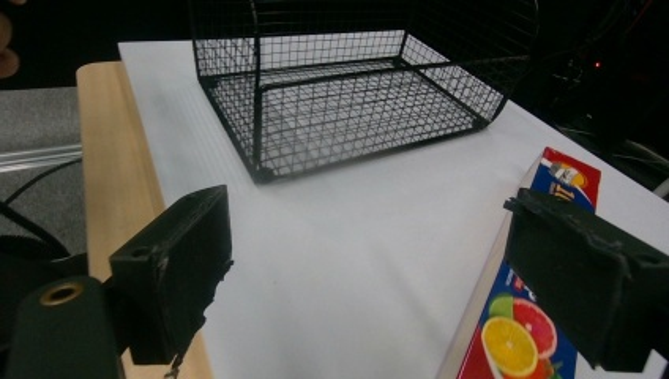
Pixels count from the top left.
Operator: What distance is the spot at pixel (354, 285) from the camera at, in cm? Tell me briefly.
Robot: The estimated depth of the spot at pixel (354, 285) from the camera is 25.6 centimetres.
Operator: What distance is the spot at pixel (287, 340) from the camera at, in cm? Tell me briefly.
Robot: The estimated depth of the spot at pixel (287, 340) from the camera is 21.9 centimetres.
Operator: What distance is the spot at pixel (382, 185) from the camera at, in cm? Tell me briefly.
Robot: The estimated depth of the spot at pixel (382, 185) from the camera is 34.0 centimetres.
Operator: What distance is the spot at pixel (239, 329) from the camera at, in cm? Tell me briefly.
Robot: The estimated depth of the spot at pixel (239, 329) from the camera is 21.9 centimetres.
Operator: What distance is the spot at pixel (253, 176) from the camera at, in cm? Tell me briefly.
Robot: The estimated depth of the spot at pixel (253, 176) from the camera is 31.9 centimetres.
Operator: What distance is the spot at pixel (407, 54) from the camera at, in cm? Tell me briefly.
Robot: The estimated depth of the spot at pixel (407, 54) from the camera is 58.5 centimetres.
